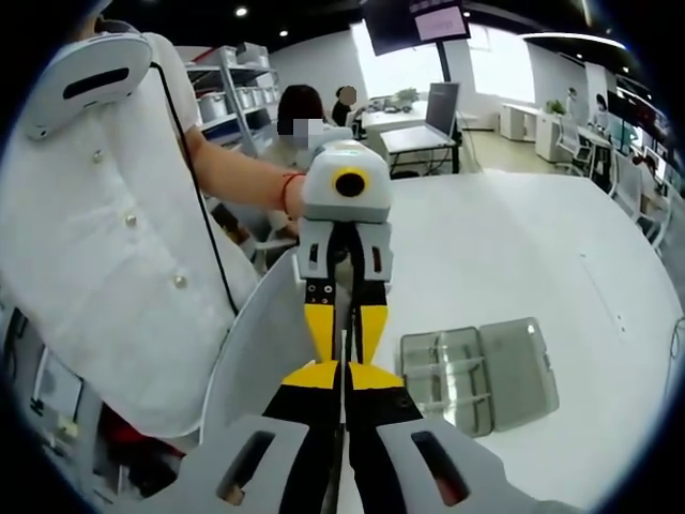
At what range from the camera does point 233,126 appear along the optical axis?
6.720ft

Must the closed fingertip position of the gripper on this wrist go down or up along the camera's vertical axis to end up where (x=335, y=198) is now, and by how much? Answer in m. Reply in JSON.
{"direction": "up", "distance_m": 0.112}

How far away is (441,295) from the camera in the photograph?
386 millimetres

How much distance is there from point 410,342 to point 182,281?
30.1cm

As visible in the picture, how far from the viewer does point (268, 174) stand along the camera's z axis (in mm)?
293

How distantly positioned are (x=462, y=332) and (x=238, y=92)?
95.87 inches

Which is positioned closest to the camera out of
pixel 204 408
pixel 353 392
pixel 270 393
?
pixel 353 392

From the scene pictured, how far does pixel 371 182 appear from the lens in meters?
0.16

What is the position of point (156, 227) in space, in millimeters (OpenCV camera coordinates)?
(-187, -34, 168)

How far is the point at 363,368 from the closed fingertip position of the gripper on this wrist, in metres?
0.03

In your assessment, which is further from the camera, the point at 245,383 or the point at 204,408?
the point at 245,383

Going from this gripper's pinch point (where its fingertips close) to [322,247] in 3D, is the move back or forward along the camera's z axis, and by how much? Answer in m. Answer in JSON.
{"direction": "forward", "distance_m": 0.057}

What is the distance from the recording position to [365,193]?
0.17 meters

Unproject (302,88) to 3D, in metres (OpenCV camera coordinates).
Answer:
(-0.153, -0.648, 0.656)

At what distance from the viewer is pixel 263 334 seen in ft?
0.91

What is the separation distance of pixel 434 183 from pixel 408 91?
263.6cm

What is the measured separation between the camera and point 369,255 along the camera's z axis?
7.26 inches

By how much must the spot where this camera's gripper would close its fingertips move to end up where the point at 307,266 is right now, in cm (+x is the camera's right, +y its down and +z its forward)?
(-3.1, -5.8, 4.8)

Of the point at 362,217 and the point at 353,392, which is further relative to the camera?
the point at 362,217

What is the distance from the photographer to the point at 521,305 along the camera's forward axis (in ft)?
1.03

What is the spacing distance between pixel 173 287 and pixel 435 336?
13.16 inches

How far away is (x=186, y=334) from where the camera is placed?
183 mm

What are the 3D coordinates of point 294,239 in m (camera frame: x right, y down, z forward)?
(-0.202, -0.092, 0.927)

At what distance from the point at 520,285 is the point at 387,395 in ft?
1.40

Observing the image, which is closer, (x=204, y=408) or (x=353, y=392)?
(x=353, y=392)

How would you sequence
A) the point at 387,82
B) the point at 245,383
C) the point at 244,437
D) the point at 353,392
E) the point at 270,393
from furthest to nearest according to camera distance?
1. the point at 387,82
2. the point at 270,393
3. the point at 245,383
4. the point at 353,392
5. the point at 244,437

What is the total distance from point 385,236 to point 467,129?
5.13 m
